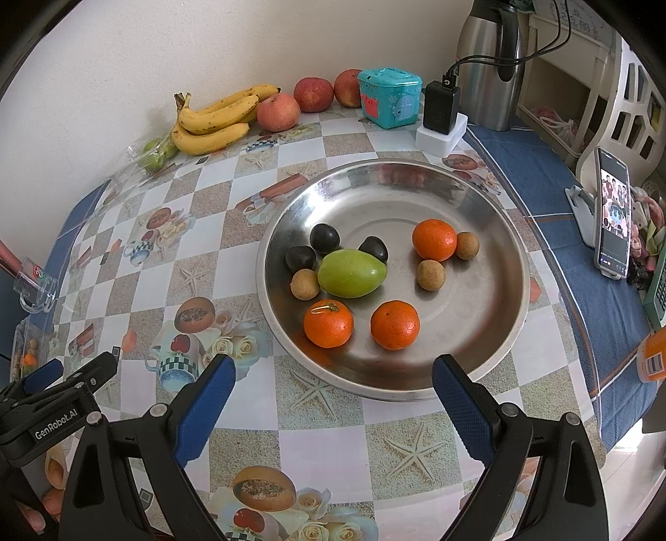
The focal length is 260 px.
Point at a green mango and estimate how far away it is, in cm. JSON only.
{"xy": [352, 273], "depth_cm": 19.2}
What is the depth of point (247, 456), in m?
0.164
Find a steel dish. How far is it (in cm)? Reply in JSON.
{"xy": [479, 217], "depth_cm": 22.0}
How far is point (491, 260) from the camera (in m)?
0.207
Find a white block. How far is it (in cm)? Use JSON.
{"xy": [438, 143], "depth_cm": 27.8}
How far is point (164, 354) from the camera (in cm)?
21.4
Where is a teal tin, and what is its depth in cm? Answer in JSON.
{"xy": [389, 96], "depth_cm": 28.3}
